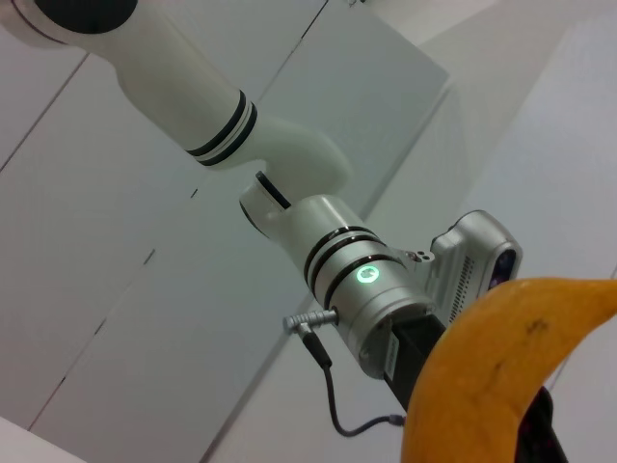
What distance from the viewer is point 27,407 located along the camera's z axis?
1.092 m

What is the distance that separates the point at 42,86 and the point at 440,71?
0.856 metres

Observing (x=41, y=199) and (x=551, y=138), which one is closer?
(x=551, y=138)

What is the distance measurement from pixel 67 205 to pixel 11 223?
10.5cm

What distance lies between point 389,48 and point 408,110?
0.150 m

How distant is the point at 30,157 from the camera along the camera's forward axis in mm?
1120

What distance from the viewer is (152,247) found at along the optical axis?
1.163 meters

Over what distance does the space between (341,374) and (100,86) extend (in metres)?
0.723

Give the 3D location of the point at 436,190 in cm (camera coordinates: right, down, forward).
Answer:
(21.8, -7.7, 105.0)

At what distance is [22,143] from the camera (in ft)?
3.666

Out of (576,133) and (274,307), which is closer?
(576,133)

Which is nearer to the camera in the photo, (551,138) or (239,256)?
(551,138)

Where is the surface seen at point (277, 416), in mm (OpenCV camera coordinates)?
(-67, 326, 1044)

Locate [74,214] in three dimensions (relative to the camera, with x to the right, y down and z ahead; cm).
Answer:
(-46.5, -3.6, 113.8)

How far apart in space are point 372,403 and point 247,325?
43.9cm

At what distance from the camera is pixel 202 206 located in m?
1.194

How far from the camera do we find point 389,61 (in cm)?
136.0

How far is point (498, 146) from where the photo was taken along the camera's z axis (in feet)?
3.152

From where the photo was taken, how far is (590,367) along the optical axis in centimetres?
57.6

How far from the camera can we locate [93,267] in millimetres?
1143

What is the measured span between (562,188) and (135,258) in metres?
0.792
